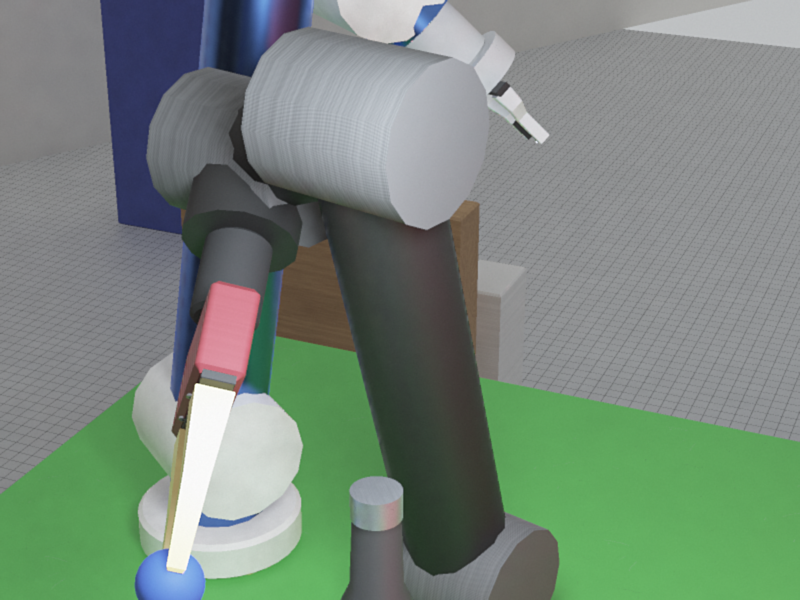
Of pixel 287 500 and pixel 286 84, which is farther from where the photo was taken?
pixel 287 500

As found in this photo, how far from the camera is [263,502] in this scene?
1271mm

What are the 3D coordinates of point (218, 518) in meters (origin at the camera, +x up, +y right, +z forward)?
(-0.186, -0.154, 1.281)

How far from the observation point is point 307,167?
2.848 feet

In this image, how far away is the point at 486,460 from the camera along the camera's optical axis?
104.1 centimetres

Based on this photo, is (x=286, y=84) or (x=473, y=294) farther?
(x=473, y=294)

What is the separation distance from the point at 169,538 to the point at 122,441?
0.607m

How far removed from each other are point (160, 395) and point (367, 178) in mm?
495

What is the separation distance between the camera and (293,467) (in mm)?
1273

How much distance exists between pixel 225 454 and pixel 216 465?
0.038 ft

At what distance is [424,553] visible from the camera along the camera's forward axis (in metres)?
1.076

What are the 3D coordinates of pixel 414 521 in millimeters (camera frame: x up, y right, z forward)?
(-156, 10, 1058)

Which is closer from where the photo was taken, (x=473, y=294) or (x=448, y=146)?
(x=448, y=146)

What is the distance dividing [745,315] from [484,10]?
1976 millimetres

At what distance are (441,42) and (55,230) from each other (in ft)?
7.972

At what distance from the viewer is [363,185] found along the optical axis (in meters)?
0.846

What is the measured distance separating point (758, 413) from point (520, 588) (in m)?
1.763

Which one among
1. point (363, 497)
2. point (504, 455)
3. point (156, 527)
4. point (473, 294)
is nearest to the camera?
point (363, 497)

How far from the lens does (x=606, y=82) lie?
465.2cm

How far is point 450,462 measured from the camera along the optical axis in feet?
3.327

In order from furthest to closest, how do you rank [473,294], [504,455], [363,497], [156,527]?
[473,294] > [504,455] > [156,527] > [363,497]

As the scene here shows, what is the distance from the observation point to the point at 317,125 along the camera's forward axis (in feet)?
2.795

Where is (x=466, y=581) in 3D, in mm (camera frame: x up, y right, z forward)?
(-201, 47, 1072)
